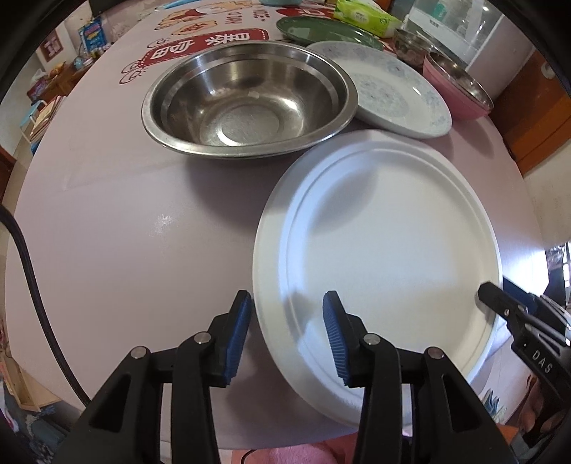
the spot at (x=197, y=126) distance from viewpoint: 15 centimetres
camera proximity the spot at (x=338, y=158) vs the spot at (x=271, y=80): the spot at (x=338, y=158)
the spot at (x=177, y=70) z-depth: 12 centimetres
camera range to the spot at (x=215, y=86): 15 centimetres
